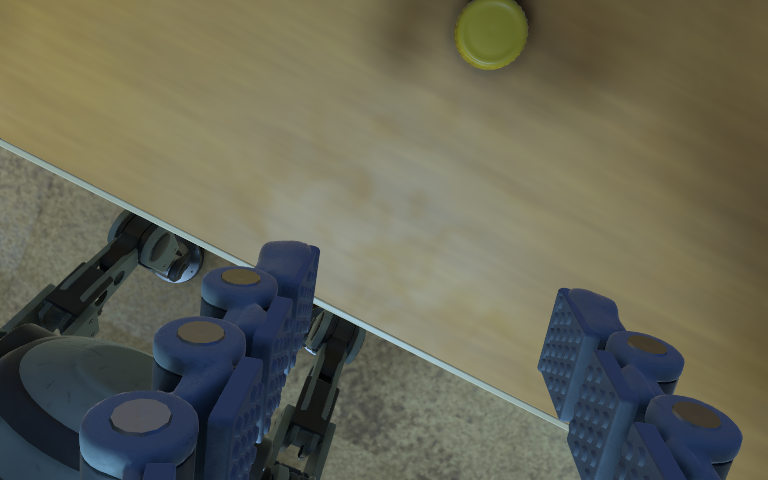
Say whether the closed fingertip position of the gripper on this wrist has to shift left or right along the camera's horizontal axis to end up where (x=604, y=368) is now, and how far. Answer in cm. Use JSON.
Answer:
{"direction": "right", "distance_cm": 3.0}

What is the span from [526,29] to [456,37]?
0.097ft

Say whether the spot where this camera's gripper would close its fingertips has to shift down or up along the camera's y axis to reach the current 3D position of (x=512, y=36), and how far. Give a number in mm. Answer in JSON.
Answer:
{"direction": "up", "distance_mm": 109}

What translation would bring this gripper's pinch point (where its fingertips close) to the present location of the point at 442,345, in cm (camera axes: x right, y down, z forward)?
(1.8, 3.0, 18.8)

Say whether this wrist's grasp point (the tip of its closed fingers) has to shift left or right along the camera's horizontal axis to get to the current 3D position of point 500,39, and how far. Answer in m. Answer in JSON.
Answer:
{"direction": "right", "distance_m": 0.039}

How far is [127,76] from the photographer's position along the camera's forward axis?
1.035ft

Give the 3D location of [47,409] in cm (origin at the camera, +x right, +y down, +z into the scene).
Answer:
(-26.1, 13.1, 52.4)

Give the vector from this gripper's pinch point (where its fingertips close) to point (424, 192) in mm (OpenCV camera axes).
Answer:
(8, -45, 171)

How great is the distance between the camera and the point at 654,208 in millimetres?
312

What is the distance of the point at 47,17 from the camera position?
12.26 inches

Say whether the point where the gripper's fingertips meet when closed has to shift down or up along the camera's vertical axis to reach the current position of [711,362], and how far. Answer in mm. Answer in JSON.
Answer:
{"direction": "down", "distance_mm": 37}

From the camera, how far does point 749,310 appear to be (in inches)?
12.61

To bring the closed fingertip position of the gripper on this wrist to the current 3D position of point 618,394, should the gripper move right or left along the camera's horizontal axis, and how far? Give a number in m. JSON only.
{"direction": "right", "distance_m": 0.030}

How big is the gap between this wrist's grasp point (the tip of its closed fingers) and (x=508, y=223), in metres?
0.180

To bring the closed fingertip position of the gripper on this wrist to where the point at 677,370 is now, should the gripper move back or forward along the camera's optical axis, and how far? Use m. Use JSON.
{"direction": "back", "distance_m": 0.018}

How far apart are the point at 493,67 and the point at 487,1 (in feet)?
0.089

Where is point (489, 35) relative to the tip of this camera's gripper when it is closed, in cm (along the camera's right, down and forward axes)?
(3.4, -10.9, 14.0)

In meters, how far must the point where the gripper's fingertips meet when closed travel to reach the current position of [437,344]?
0.191

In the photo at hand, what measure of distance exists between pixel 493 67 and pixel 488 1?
2.7 cm

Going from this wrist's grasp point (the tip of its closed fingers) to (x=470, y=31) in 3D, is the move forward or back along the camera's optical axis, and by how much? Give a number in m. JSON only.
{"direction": "forward", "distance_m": 0.140}
